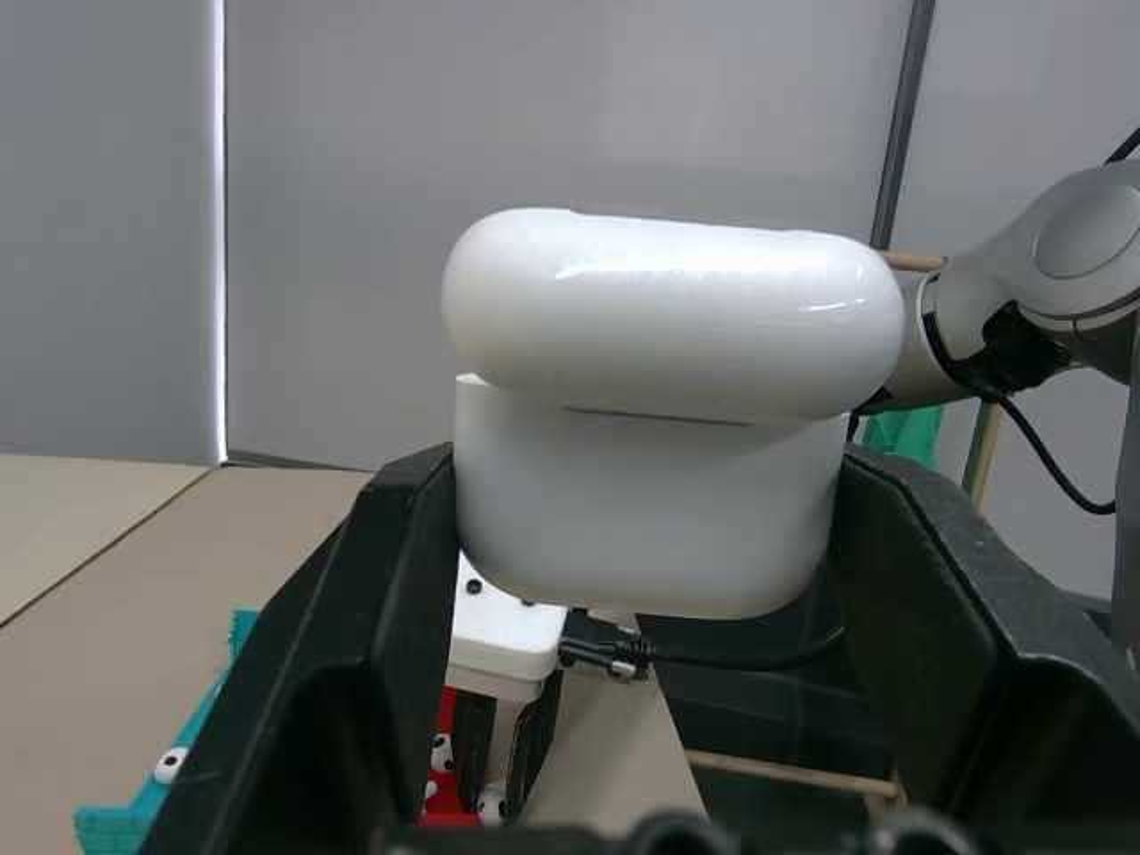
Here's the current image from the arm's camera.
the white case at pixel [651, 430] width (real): 4.8 centimetres
